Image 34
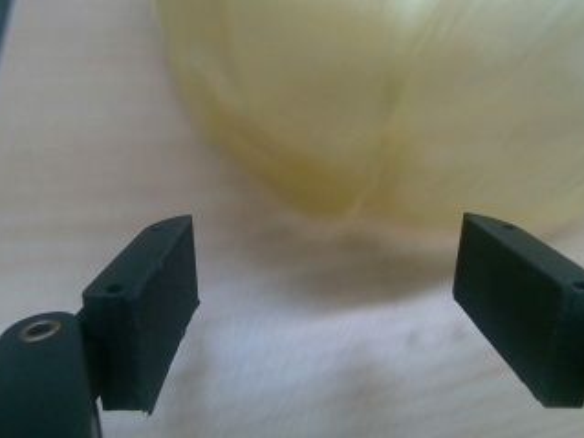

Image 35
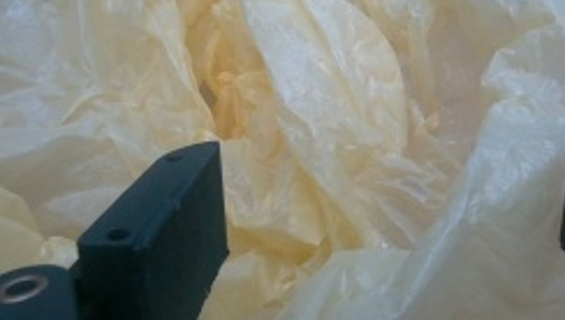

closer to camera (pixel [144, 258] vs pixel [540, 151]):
pixel [144, 258]
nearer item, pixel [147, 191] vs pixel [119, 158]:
pixel [147, 191]
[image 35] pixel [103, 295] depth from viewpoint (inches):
3
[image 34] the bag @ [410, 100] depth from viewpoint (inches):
9
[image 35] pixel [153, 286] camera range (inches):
3
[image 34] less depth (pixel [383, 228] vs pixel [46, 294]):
pixel [46, 294]
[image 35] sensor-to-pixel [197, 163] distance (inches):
3
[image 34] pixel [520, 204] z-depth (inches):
8
